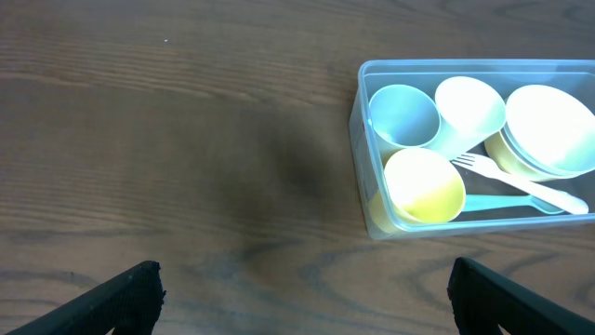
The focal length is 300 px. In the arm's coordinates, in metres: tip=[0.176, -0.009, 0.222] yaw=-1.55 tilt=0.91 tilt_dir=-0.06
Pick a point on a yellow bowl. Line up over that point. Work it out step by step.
Yellow bowl: at (422, 177)
Where the gripper would land: (275, 301)
Error right in the picture ≈ 0.140 m
Error up in the picture ≈ 0.114 m
Picture right, in the arm's axes = (cos(yaw), sin(yaw)) = (cos(-1.55), sin(-1.55)) = (0.021, -1.000)
Picture up, in the arm's axes = (-sin(yaw), cos(yaw)) = (1.000, 0.021)
Move = error right × picture right + error up × picture up = 0.140 × (0.021, -1.000) + 0.114 × (1.000, 0.021) = (0.117, -0.138) m
Target = tip + move = (0.176, -0.009) + (0.117, -0.138) = (0.293, -0.147) m
Length of the move = √(0.117² + (-0.138)²) = 0.181 m
Lined up before the move (within 0.02 m)? 0.181 ≥ 0.02, so no
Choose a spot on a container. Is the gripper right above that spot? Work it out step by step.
Container: at (507, 73)
Where the gripper would land: (275, 301)
Error right in the picture ≈ 0.260 m
Error up in the picture ≈ 0.247 m
Picture right, in the arm's axes = (cos(yaw), sin(yaw)) = (cos(-1.55), sin(-1.55)) = (0.021, -1.000)
Picture up, in the arm's axes = (-sin(yaw), cos(yaw)) = (1.000, 0.021)
Move = error right × picture right + error up × picture up = 0.260 × (0.021, -1.000) + 0.247 × (1.000, 0.021) = (0.252, -0.255) m
Target = tip + move = (0.176, -0.009) + (0.252, -0.255) = (0.428, -0.264) m
Length of the move = √(0.252² + (-0.255)²) = 0.359 m
Lined up (within 0.02 m)? 0.359 ≥ 0.02, so no
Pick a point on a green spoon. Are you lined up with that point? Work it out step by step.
Green spoon: at (478, 203)
Where the gripper would land: (275, 301)
Error right in the picture ≈ 0.241 m
Error up in the picture ≈ 0.112 m
Picture right, in the arm's axes = (cos(yaw), sin(yaw)) = (cos(-1.55), sin(-1.55)) = (0.021, -1.000)
Picture up, in the arm's axes = (-sin(yaw), cos(yaw)) = (1.000, 0.021)
Move = error right × picture right + error up × picture up = 0.241 × (0.021, -1.000) + 0.112 × (1.000, 0.021) = (0.117, -0.239) m
Target = tip + move = (0.176, -0.009) + (0.117, -0.239) = (0.293, -0.248) m
Length of the move = √(0.117² + (-0.239)²) = 0.266 m
Lined up (within 0.02 m)? 0.266 ≥ 0.02, so no
